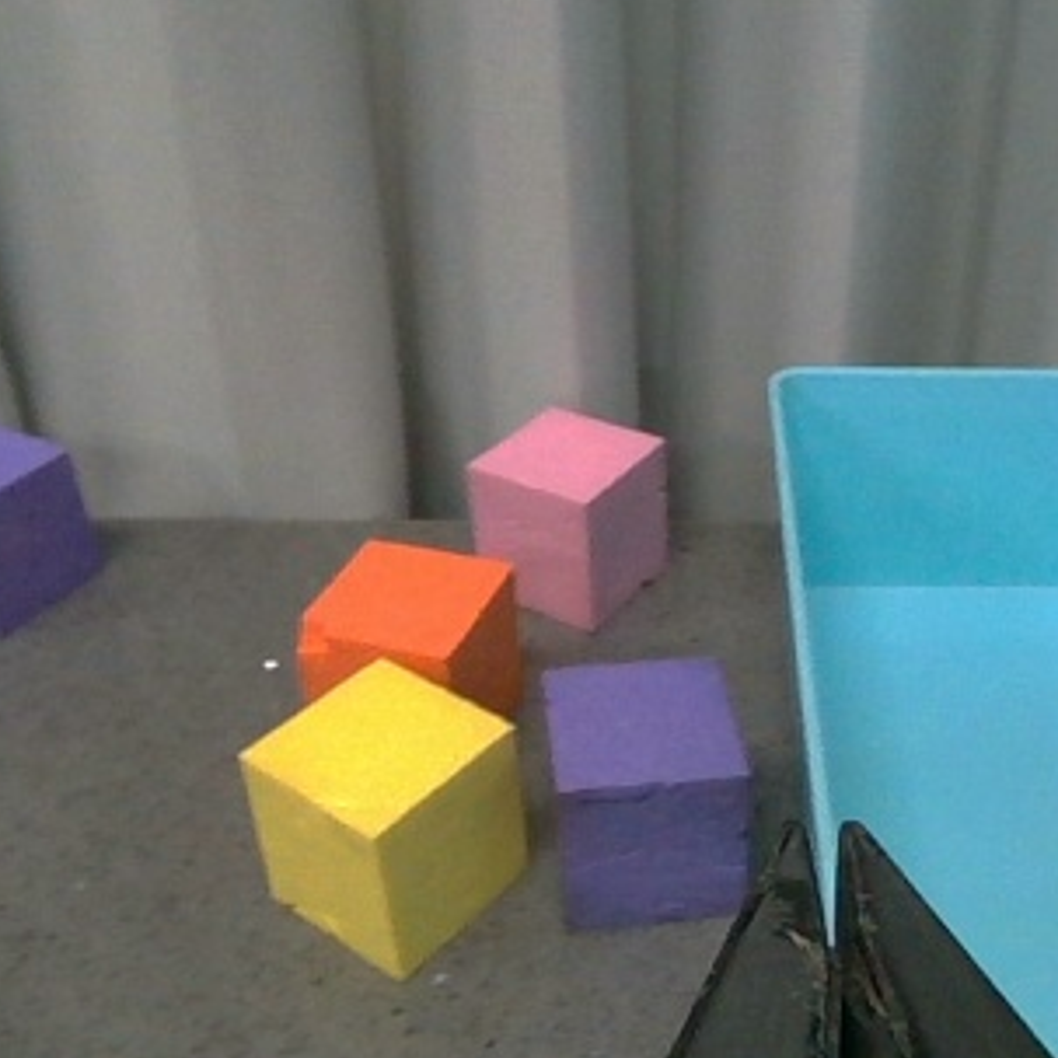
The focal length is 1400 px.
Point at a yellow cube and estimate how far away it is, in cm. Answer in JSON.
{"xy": [385, 790], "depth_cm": 39.6}
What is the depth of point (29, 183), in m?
0.58
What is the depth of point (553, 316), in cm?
60.5
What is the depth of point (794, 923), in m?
0.09
